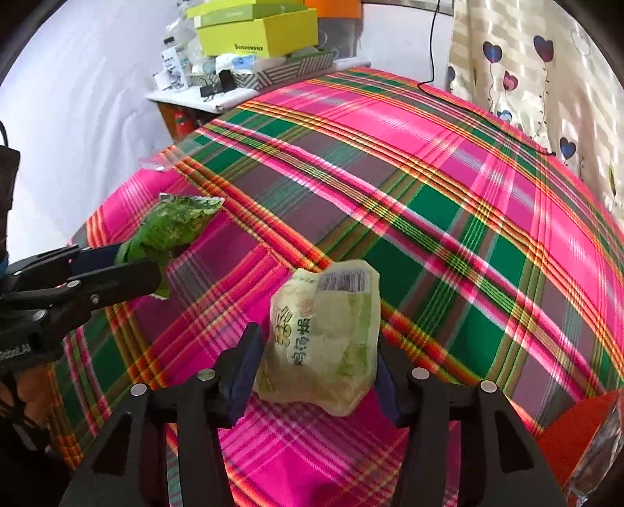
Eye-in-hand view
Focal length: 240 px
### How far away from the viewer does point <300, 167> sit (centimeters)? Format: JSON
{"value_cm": 20.3}

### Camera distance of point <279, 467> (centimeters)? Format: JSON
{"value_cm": 9.2}

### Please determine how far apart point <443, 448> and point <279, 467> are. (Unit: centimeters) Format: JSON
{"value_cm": 9.2}

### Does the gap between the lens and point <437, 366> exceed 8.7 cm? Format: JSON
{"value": true}

